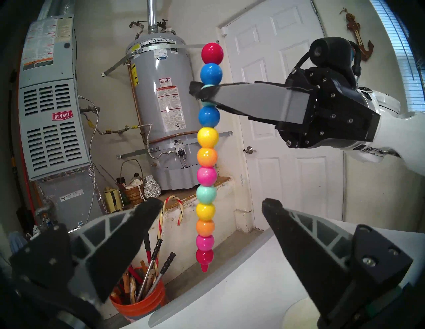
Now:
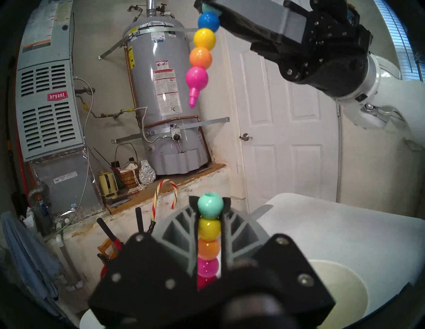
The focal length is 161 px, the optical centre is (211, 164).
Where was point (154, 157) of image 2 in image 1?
[159, 173]
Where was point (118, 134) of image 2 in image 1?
[123, 150]
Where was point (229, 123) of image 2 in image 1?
[232, 136]
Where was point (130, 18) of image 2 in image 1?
[132, 34]
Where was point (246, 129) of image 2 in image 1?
[250, 142]
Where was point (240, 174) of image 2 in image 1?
[245, 186]
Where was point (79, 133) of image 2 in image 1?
[85, 152]
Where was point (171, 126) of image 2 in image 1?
[176, 142]
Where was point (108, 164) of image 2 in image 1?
[114, 180]
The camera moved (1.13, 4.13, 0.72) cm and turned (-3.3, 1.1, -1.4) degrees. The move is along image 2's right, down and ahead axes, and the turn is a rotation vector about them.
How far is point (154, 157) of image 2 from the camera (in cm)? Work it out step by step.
Same point in image 1: (159, 173)
Lens distortion: small
Without the rotation = (159, 173) rotated by (3.3, -1.1, 1.4) degrees = (156, 162)
Disparity in y = 162 - 157 = 5 px, too small to triangulate
Estimated depth ~ 144.9 cm
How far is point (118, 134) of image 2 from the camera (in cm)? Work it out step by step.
Same point in image 1: (123, 150)
Lens distortion: too large to triangulate
Estimated depth ~ 158.9 cm
